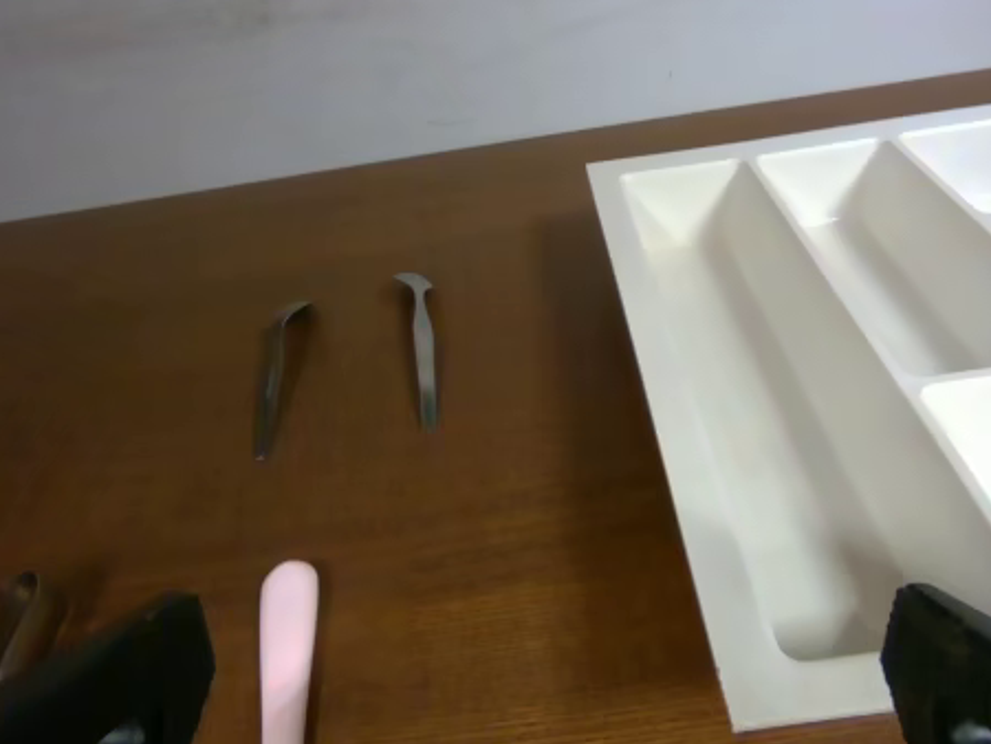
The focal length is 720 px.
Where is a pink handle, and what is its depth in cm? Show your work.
Position in the image: (287, 659)
Opposite edges: (257, 662), (312, 665)
Size in pixels = √((312 - 257)² + (665 - 662)²) = 55 px
Actual size ≈ 2.0 cm
Distance from the camera = focal length · actual size / size in pixels = 720 · 2.0 / 55 = 26.2 cm
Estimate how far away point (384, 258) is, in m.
0.469
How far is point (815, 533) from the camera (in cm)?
27.5
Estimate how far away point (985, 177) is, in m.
0.424
